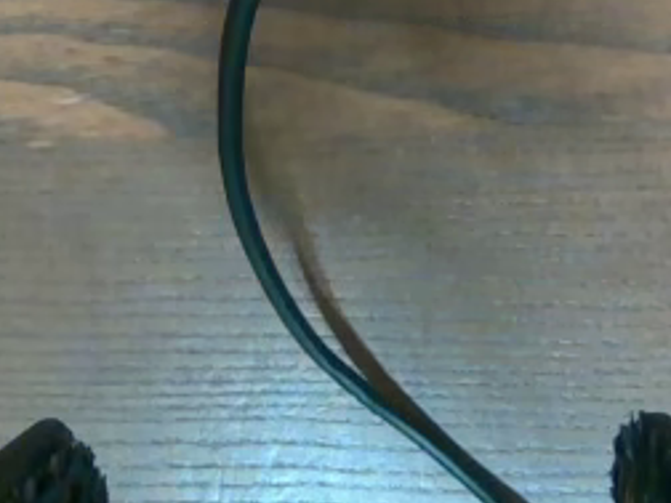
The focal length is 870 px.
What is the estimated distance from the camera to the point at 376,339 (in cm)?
20.6

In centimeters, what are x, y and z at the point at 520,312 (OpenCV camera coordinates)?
(4.3, 1.4, 20.3)

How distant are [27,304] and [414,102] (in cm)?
10.4

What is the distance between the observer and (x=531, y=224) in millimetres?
202

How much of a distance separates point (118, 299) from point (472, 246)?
8.5 cm

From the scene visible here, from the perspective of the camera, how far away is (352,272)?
0.205 m

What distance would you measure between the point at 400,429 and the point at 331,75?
0.085m

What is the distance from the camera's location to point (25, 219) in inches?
8.24

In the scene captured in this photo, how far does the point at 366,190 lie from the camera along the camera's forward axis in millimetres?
203

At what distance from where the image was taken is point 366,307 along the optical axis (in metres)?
0.206

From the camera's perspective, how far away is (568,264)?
7.94 inches

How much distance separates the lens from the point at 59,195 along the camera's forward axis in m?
0.208

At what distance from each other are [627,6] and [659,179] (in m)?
0.041

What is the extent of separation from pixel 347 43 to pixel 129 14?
5.3 cm

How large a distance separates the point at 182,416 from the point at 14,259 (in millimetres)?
55

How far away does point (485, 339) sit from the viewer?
205mm

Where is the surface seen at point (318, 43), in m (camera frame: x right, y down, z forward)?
(-0.004, -0.049, 0.201)

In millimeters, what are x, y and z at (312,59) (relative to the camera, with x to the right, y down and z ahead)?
(-5, -45, 202)
